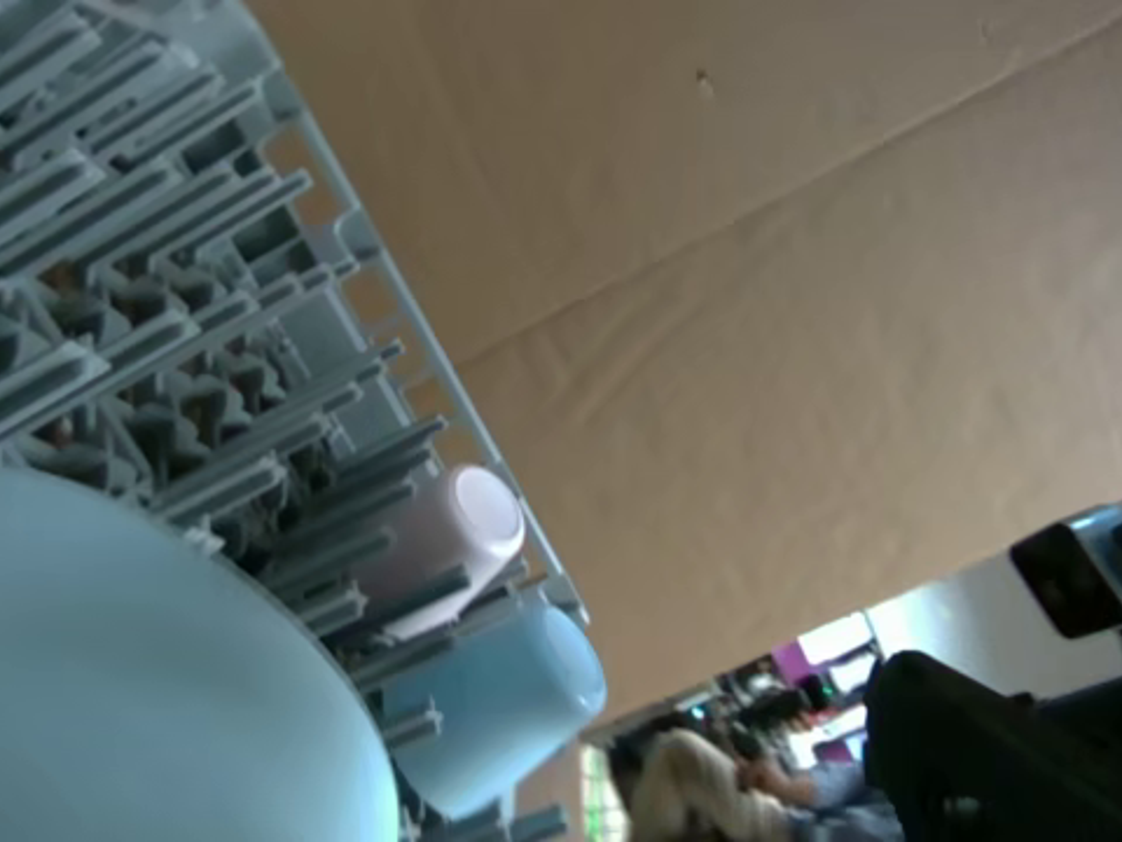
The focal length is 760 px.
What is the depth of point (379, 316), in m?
0.49
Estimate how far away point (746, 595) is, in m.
0.75
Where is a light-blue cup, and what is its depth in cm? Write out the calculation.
Pixel: (517, 688)
Edges: (458, 647), (534, 768)
Size in pixels = √((534 − 458)² + (768 − 647)²) = 143 px
Actual size ≈ 6.3 cm
Depth = focal length × actual size / size in pixels = 760 × 6.3 / 143 = 33.5 cm
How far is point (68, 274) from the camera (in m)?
0.32
